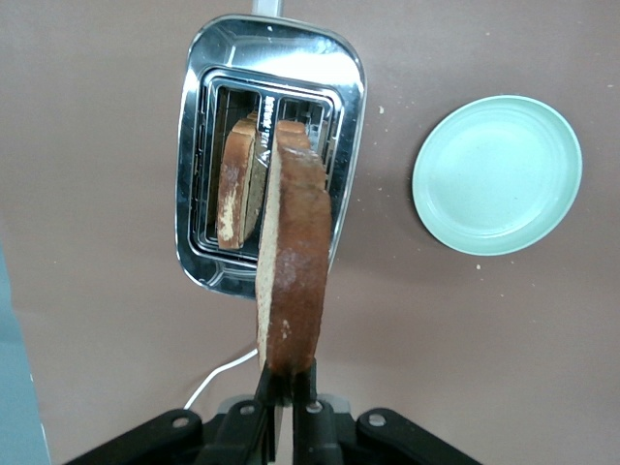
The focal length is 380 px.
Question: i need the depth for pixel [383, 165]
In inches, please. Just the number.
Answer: 19.3

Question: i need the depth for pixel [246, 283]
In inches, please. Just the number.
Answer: 14.2

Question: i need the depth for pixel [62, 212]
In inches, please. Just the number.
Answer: 22.0

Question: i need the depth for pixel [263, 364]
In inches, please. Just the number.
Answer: 5.7

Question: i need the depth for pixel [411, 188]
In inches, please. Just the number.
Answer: 19.5

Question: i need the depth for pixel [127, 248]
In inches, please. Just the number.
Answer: 22.4

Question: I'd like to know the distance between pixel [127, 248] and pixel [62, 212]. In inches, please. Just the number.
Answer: 4.3

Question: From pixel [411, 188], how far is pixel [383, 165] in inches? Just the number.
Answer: 1.9

